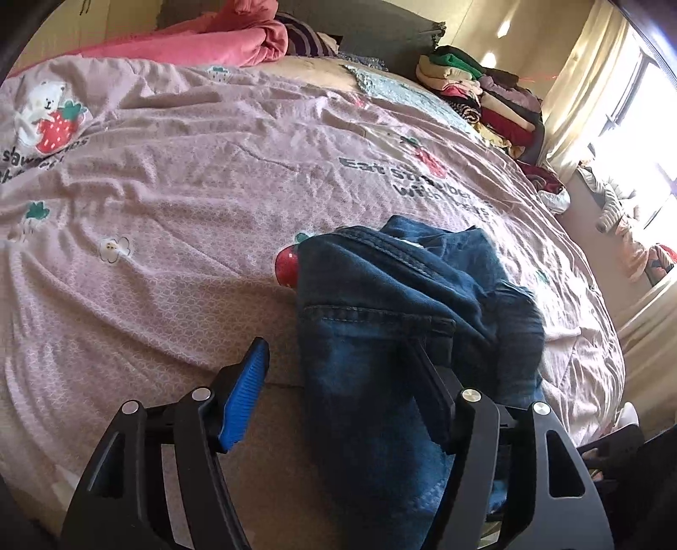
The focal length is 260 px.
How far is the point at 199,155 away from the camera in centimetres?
20.7

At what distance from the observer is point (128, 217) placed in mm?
152

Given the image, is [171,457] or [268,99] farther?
[268,99]

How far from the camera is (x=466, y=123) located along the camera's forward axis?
86.5 cm

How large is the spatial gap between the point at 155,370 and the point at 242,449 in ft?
0.19

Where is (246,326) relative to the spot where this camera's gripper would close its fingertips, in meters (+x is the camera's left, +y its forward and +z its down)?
(0.047, 0.001, -0.009)

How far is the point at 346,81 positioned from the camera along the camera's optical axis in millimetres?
685

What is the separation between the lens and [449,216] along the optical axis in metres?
0.27

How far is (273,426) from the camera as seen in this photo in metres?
0.11

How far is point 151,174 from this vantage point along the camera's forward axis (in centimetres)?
17.9

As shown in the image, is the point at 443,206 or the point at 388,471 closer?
the point at 388,471

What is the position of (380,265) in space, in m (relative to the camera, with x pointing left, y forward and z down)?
(-0.022, 0.127, -0.006)

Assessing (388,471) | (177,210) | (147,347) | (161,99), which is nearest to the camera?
(388,471)

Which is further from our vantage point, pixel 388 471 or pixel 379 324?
pixel 379 324

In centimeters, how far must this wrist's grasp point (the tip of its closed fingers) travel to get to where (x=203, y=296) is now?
7.8

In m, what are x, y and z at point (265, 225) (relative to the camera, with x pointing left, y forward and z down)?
(0.052, 0.185, -0.039)

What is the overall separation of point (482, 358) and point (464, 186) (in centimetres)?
33.7

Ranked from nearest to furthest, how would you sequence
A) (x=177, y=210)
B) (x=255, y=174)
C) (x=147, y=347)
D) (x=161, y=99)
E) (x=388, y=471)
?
(x=388, y=471) < (x=147, y=347) < (x=177, y=210) < (x=255, y=174) < (x=161, y=99)

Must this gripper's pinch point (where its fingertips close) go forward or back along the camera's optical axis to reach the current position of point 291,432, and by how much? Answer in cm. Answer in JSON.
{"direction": "back", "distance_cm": 2.1}

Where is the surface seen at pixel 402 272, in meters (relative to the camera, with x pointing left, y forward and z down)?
(-0.033, 0.127, -0.003)

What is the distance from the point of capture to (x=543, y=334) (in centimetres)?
11.1

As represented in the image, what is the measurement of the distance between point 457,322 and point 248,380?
0.320 ft

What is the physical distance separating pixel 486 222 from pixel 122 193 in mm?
418

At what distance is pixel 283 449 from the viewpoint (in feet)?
0.34

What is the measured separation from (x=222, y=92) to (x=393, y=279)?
38.0 cm

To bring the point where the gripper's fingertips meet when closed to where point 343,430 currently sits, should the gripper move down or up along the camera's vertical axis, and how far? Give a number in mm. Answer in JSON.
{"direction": "down", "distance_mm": 27}

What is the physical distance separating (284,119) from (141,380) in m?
0.32
